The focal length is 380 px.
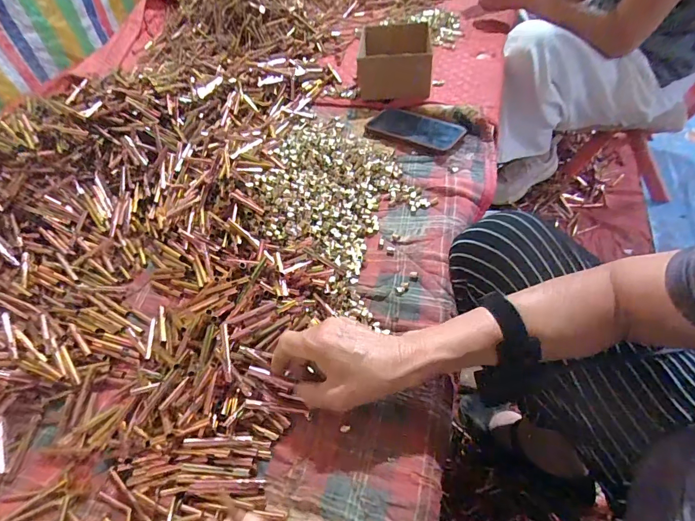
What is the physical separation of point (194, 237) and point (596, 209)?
3.614ft

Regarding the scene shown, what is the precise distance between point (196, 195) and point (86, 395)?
28.0cm

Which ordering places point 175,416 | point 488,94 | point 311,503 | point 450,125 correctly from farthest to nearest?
point 488,94 > point 450,125 > point 175,416 > point 311,503

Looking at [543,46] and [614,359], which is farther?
[543,46]

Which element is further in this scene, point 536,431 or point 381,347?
point 536,431

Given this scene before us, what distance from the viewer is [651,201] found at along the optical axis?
3.613 feet

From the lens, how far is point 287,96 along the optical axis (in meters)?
0.703

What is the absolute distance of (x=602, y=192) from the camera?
3.689 ft

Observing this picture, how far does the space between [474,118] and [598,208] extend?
2.387 feet

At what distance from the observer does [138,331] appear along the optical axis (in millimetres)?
460

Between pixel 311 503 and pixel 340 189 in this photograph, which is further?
pixel 340 189

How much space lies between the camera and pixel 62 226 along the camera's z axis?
55.6 cm

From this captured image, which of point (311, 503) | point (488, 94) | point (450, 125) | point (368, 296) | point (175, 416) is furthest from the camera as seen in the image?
point (488, 94)

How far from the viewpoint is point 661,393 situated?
1.175 ft

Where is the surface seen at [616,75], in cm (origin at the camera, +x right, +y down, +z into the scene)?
(58.4, -40.1, 80.9)

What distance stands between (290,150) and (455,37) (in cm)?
56.9

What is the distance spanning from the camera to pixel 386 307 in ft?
1.416

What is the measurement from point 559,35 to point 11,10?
3.486ft

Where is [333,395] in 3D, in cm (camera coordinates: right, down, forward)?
(-1.1, 11.5, 32.5)

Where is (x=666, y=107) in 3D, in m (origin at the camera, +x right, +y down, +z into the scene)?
(0.766, -0.367, 0.891)

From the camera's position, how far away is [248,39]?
2.626 ft

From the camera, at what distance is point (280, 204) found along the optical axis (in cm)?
48.9

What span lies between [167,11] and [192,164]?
74.1 centimetres
